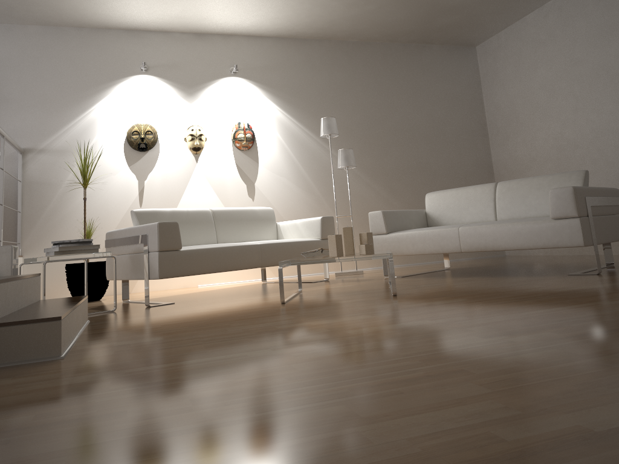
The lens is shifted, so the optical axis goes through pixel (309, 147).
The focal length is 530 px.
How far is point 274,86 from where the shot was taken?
6.20 metres

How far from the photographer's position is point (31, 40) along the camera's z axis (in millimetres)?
5463

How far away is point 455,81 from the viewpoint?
7.00 metres

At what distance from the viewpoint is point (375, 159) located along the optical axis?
6417mm

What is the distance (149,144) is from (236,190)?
1.05 m

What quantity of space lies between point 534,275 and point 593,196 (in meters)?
0.68

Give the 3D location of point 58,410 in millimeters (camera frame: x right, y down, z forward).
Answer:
(-600, 629, 1264)

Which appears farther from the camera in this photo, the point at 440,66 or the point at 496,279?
the point at 440,66

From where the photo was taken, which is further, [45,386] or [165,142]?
[165,142]

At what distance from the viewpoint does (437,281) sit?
3832 mm

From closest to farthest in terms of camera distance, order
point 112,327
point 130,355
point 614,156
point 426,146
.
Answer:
point 130,355 → point 112,327 → point 614,156 → point 426,146

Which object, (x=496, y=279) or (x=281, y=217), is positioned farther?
(x=281, y=217)

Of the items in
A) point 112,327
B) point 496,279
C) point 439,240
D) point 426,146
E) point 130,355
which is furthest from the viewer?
point 426,146

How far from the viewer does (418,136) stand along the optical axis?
666 cm

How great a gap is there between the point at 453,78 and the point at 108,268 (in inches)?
191

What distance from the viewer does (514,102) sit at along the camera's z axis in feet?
21.4

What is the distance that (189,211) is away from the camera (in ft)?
15.2

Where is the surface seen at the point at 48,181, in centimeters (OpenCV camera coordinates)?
(-260, 34, 526)

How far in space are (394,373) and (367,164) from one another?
5055 mm

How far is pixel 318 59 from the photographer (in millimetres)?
6446

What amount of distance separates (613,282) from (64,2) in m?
5.04

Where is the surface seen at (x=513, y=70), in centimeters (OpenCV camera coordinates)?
(251, -95, 652)

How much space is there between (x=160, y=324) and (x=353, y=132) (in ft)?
13.3
